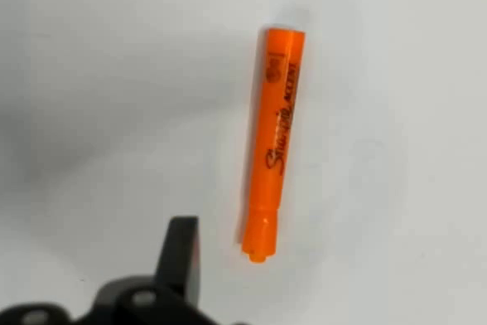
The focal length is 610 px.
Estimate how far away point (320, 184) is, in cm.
33.1
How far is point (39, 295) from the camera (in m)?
0.30
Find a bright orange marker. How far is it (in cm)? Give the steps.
Location: (285, 41)
Endpoints: (254, 261), (286, 29)
Size in pixels = sqrt((286 - 254)^2 + (261 - 29)^2) = 234 px
True size: about 12.1 cm
Depth = focal length * true size / size in pixels = 610 * 12.1 / 234 = 31.5 cm
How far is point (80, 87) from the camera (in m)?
0.28
